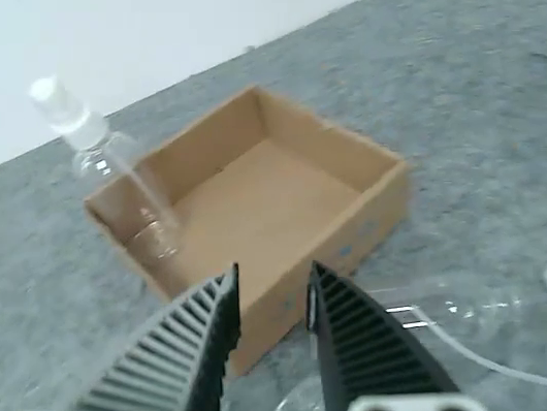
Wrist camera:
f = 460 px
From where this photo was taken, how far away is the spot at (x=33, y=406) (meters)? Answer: 0.336
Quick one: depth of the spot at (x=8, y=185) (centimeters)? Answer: 50.5
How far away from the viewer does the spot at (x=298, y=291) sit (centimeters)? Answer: 28.8
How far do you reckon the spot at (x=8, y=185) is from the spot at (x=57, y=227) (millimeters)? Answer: 107
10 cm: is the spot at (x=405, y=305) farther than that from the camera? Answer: yes
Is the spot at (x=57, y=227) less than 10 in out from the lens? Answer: no
